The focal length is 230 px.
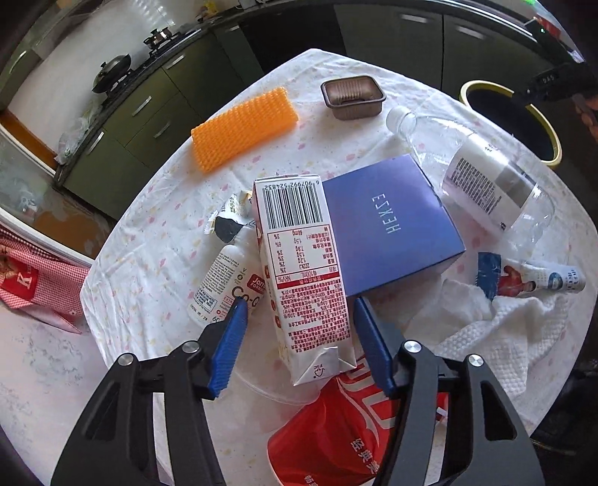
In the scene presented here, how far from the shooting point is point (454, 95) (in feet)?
1.747

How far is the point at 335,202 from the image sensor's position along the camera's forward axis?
139mm

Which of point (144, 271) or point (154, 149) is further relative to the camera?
point (154, 149)

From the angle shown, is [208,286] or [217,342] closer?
[217,342]

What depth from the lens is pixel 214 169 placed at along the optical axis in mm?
271

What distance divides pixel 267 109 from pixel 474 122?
25.4cm

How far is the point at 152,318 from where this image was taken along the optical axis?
0.219 m

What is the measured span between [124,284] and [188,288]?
0.445 ft

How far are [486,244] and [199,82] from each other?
1.560 metres

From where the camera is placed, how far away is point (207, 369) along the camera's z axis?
65 mm

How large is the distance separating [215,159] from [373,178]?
204 mm

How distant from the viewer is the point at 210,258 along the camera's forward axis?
0.725ft

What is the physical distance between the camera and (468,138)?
0.126 meters

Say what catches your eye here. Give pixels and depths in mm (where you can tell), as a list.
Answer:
- tube [530, 280]
- red cola can [336, 440]: 88 mm
- white towel [504, 329]
- flowered cloth [149, 239]: 266 mm
- crumpled wrapper [232, 217]: 186 mm
- white supplement bottle [224, 276]: 155 mm

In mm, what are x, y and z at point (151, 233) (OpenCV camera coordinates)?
(-198, -19, 269)

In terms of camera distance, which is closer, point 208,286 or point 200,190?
point 208,286

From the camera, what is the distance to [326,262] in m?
0.116

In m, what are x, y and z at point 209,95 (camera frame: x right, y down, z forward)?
(-0.564, -0.971, 1.164)
